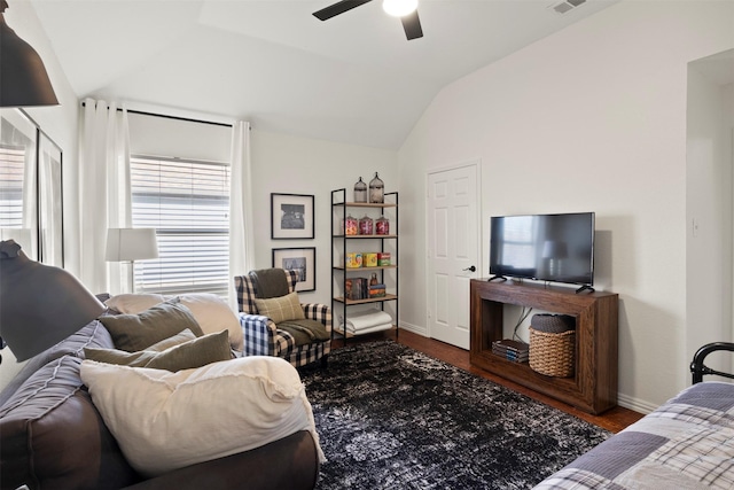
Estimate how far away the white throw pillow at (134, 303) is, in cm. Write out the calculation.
Endpoints: (105, 301), (163, 301)
Real size ≈ 37.5 cm
Size in the image = 163 − 105 = 58 px
Focal length ≈ 390 px
Depth = focal length × real size ÷ size in the image = 390 × 37.5 ÷ 58 = 252.2 cm
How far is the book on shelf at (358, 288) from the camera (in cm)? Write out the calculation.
Endpoints: (345, 289), (368, 289)
Real size ≈ 28.4 cm
Size in the image = 368 − 345 = 23 px
Depth = focal length × real size ÷ size in the image = 390 × 28.4 ÷ 23 = 481.6 cm
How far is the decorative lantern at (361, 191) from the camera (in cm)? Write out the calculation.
Endpoints: (360, 176), (360, 202)
Real size ≈ 32.8 cm
Size in the image = 202 − 176 = 26 px
Depth = focal length × real size ÷ size in the image = 390 × 32.8 ÷ 26 = 492.0 cm
